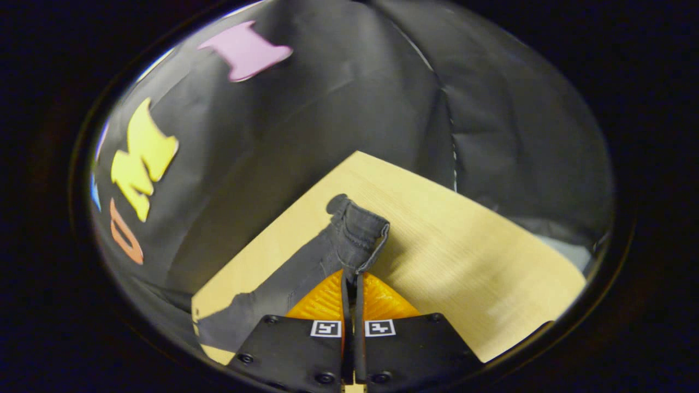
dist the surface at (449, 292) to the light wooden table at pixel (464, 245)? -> 5.6 cm.
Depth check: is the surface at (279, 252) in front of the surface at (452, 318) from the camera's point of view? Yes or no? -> No.
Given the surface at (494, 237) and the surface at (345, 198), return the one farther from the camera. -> The surface at (345, 198).
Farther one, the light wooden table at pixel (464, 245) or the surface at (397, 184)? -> The surface at (397, 184).
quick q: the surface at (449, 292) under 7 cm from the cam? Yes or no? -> No.
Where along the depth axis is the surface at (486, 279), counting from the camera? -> 10.8 cm.
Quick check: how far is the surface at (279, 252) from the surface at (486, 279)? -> 36.6 cm.
